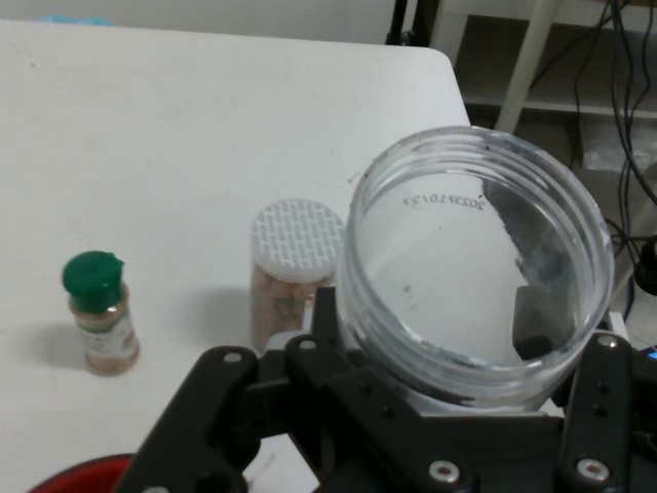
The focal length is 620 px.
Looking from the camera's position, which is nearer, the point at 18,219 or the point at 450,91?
the point at 18,219

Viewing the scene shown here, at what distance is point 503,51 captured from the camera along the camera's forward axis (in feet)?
4.759

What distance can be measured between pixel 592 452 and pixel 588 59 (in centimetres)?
139.9

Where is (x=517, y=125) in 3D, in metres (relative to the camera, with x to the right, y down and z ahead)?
(0.487, -0.310, 1.615)

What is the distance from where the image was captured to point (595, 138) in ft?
5.187

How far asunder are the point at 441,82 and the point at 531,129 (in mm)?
933

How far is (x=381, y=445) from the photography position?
10.0cm

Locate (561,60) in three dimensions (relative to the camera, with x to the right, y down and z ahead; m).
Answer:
(0.516, -0.414, 1.397)

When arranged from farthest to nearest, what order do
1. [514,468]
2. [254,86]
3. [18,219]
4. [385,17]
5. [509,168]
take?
1. [385,17]
2. [254,86]
3. [18,219]
4. [509,168]
5. [514,468]

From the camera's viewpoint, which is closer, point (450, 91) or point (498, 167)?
point (498, 167)

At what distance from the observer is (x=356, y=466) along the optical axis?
0.105 m

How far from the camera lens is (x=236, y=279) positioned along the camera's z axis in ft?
1.741

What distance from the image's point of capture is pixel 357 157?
65.3 cm

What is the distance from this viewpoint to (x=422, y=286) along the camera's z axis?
18.4 centimetres

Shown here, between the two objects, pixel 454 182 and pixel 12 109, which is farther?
pixel 12 109

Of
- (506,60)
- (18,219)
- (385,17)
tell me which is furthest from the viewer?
(506,60)

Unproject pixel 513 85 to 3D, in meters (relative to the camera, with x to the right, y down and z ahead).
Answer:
(0.364, -0.315, 1.233)

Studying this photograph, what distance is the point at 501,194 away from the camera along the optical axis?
0.181 metres

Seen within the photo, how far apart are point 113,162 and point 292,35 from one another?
604mm

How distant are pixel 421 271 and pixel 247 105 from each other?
0.550 metres

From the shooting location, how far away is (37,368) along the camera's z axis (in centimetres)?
46.0

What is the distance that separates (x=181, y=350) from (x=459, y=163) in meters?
0.354

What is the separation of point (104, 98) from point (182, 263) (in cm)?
25.4
